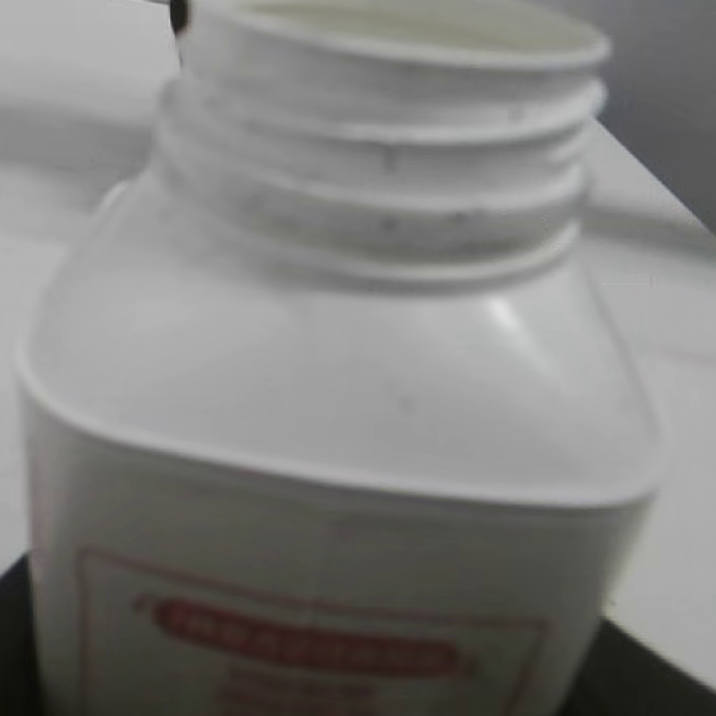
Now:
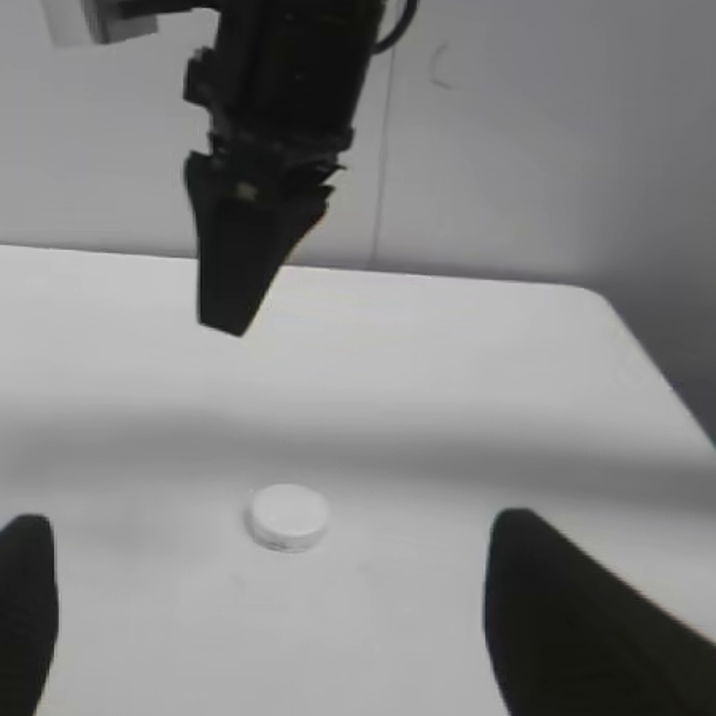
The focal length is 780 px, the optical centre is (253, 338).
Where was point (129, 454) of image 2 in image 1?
[38, 128]
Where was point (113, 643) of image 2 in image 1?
[3, 273]
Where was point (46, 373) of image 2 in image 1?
out of view
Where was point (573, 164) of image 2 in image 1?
out of view
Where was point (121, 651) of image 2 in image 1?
[13, 280]
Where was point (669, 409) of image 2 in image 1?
[655, 184]
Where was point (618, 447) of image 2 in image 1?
[605, 203]
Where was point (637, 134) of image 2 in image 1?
out of view
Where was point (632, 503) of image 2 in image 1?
[625, 243]
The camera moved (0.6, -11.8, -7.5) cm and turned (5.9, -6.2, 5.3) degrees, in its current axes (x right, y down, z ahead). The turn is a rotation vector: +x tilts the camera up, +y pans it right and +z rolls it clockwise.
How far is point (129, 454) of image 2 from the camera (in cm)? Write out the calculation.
Same point in image 1: (38, 128)
Lens distortion: small
With the camera's turn undone = (38, 128) rotated by (-5.9, 6.2, -5.3) degrees = (116, 232)
Parallax in y = 232 - 454 = -222 px
Pixels from centre = 232 - 338 = -106 px
Depth = (focal length * move down - pixels from centre * move ahead) / parallax = (780 * (-11.8) - (-106) * (-7.5)) / (-222) = (-9204 - 795) / (-222) = -9999 / (-222) = 45.0 cm
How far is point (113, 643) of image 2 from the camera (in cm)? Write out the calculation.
Same point in image 1: (3, 273)
Lens distortion: small
With the camera's turn undone = (3, 273) rotated by (-5.9, 6.2, -5.3) degrees = (93, 373)
Parallax in y = 373 - 643 = -270 px
Pixels from centre = 373 - 338 = 35 px
Depth = (focal length * move down - pixels from centre * move ahead) / parallax = (780 * (-11.8) - 35 * (-7.5)) / (-270) = (-9204 - (-262.5)) / (-270) = -8941.5 / (-270) = 33.1 cm
